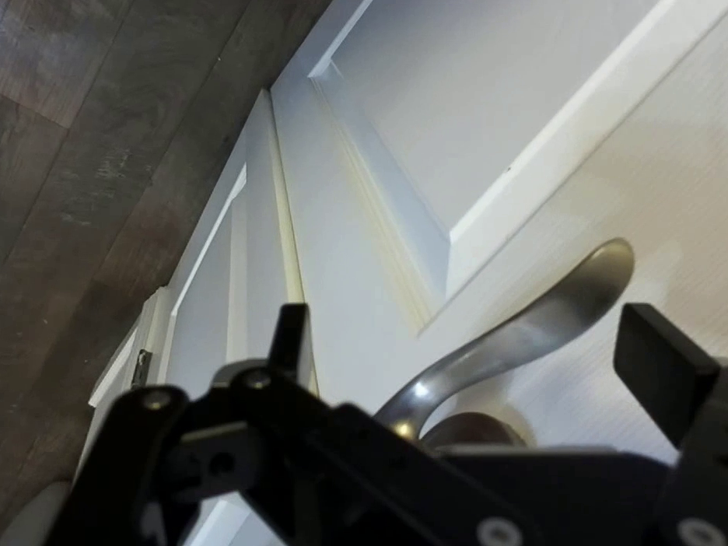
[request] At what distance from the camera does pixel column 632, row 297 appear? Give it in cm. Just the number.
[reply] 22.4
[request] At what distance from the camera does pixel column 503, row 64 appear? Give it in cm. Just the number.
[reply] 39.1
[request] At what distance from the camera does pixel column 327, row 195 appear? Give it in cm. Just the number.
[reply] 54.3
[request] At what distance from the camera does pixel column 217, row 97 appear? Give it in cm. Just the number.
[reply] 102.4
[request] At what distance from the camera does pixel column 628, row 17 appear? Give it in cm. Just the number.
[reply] 30.0
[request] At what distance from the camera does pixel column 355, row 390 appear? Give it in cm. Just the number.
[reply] 35.1
